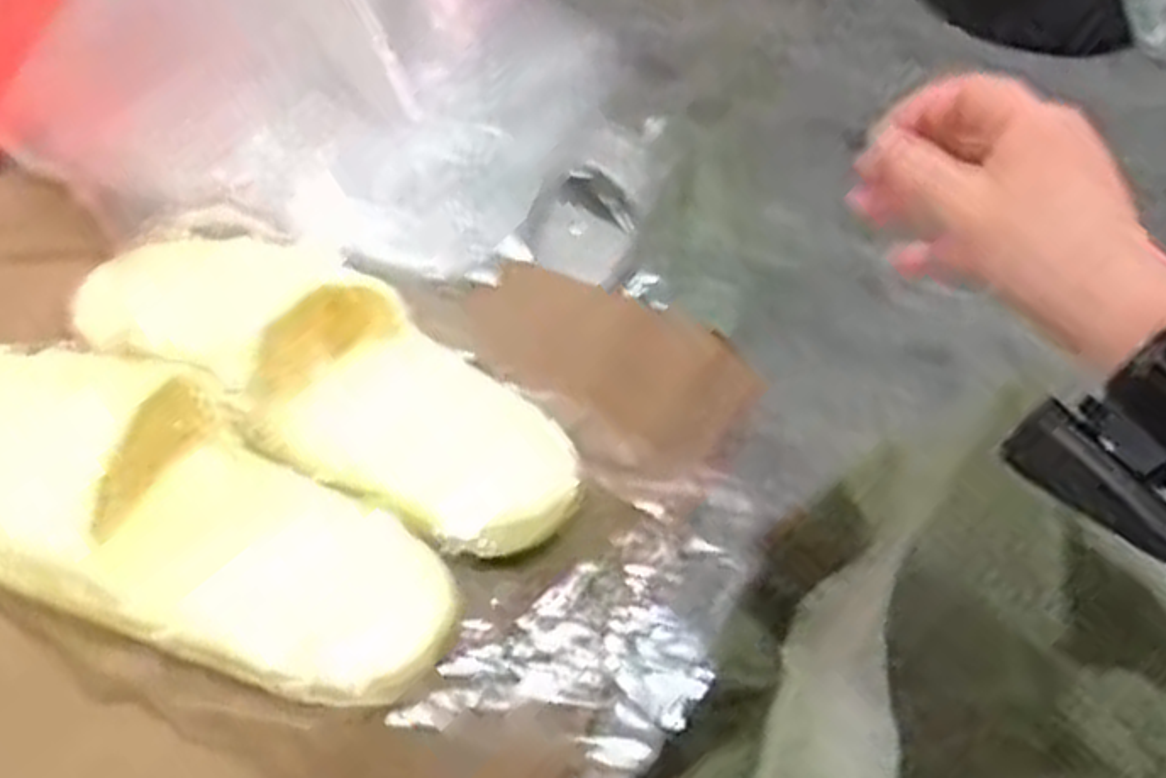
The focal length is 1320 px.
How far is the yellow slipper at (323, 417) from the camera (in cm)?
61.7
